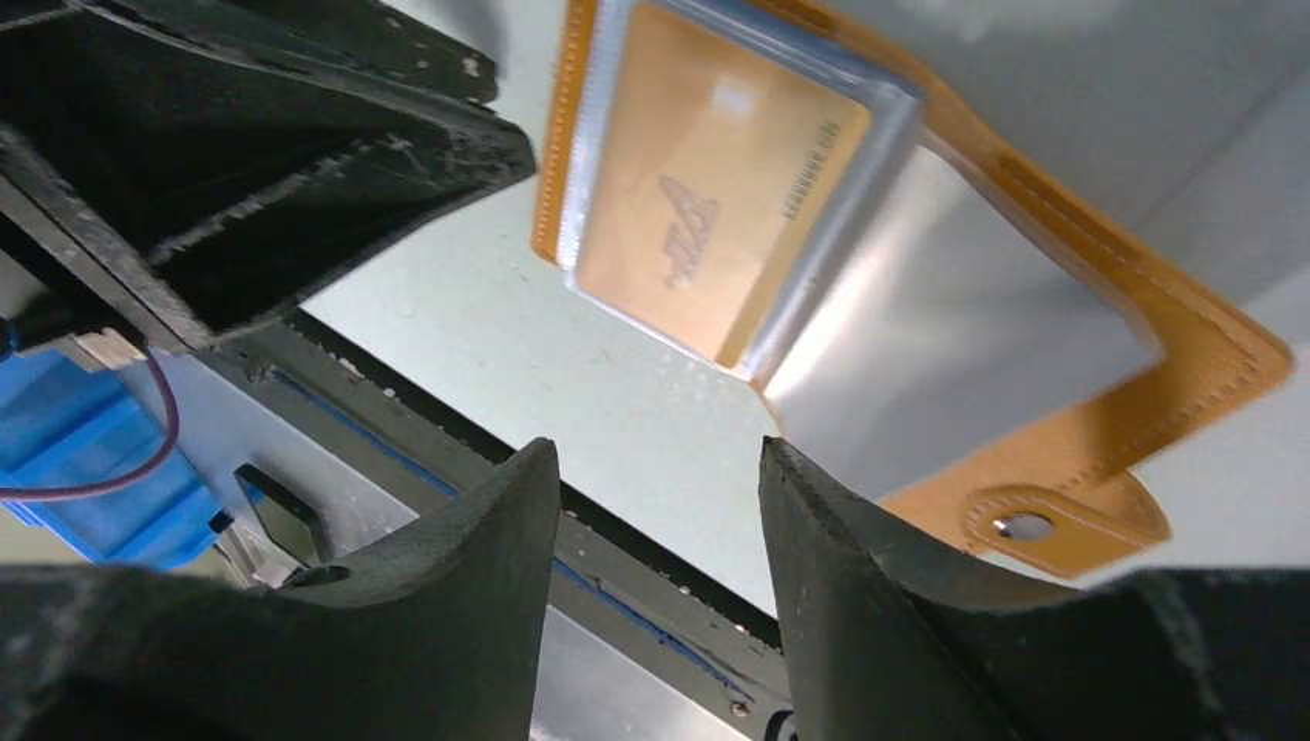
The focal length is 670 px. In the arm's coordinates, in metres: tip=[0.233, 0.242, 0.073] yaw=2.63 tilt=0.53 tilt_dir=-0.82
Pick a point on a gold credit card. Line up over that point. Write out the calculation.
Gold credit card: pixel (734, 135)
Going straight down, the gripper lands at: (744, 333)
Gap right in the image: about -0.005 m
Gap up in the image: about 0.054 m
Image right, in the arm's axes = (cos(yaw), sin(yaw)) = (cos(2.63), sin(2.63)) = (-0.872, 0.490)
Image up, in the arm's axes = (-sin(yaw), cos(yaw)) = (-0.490, -0.872)
Move = gap right * image right + gap up * image up = -0.005 * (-0.872, 0.490) + 0.054 * (-0.490, -0.872) = (-0.022, -0.050) m
Target = tip + move = (0.233, 0.242) + (-0.022, -0.050) = (0.211, 0.192) m
Length of the move = sqrt((-0.022)^2 + (-0.050)^2) = 0.055 m
Lined up before the move (within 0.02 m)? 0.055 >= 0.02, so no
